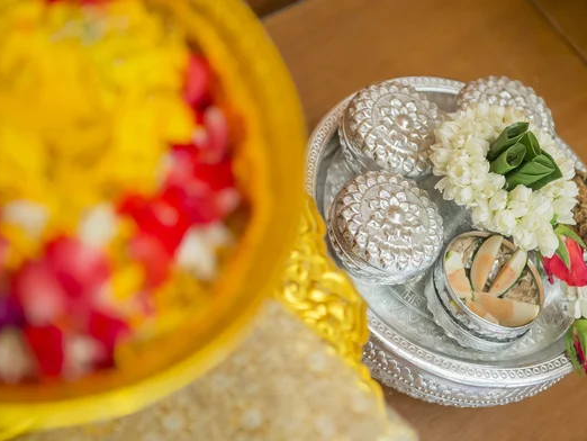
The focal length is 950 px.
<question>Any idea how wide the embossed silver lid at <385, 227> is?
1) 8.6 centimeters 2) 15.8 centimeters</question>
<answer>1) 8.6 centimeters</answer>
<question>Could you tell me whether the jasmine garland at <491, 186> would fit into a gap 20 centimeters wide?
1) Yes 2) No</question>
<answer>1) Yes</answer>
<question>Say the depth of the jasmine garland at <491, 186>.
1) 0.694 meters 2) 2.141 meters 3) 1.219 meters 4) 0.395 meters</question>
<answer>1) 0.694 meters</answer>
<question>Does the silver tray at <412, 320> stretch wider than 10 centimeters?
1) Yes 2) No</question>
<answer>1) Yes</answer>
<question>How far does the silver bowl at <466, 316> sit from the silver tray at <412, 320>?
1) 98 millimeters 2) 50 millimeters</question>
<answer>2) 50 millimeters</answer>
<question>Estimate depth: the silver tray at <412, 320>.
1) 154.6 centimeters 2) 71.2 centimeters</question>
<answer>2) 71.2 centimeters</answer>
